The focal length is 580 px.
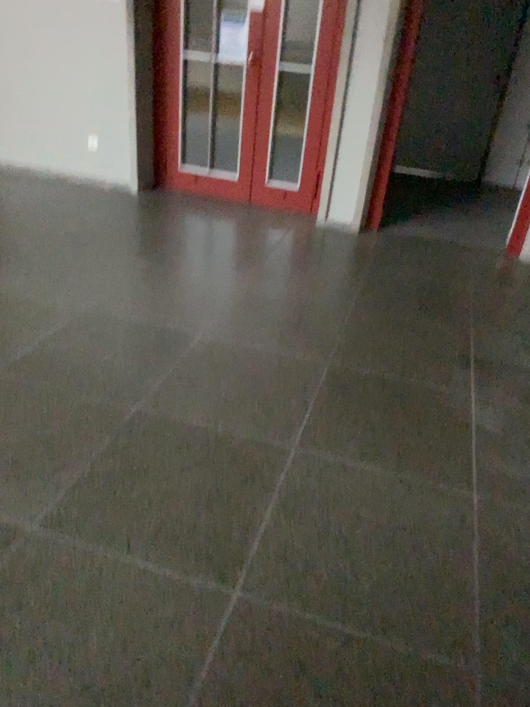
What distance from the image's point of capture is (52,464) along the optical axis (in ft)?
6.71

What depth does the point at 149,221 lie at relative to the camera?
170 inches

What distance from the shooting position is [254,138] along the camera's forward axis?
474 cm

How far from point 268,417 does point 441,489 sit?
2.37 feet

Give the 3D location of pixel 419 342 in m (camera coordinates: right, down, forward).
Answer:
(0.82, -0.02, 3.06)

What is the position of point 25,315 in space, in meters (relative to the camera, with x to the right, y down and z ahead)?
(-1.20, -0.16, 2.93)

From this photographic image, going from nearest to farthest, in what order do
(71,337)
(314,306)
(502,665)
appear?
(502,665) < (71,337) < (314,306)

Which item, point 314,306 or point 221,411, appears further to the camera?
point 314,306

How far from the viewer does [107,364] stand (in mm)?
2605

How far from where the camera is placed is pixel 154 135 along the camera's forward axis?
4922 millimetres

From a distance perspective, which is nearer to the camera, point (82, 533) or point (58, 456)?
point (82, 533)

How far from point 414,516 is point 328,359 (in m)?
1.01

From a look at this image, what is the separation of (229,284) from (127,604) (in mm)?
2152

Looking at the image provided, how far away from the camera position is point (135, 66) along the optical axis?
459 cm

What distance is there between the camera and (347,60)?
417 centimetres

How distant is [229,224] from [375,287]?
1388mm

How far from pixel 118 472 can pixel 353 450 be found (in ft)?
2.90

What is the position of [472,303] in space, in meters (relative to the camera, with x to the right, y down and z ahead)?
(1.26, -0.26, 3.54)

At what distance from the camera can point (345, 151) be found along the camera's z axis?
14.3 feet

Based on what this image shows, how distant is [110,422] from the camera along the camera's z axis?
89.0 inches

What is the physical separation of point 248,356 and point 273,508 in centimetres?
96

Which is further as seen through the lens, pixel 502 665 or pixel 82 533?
pixel 82 533

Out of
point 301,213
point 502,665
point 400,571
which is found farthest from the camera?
point 301,213
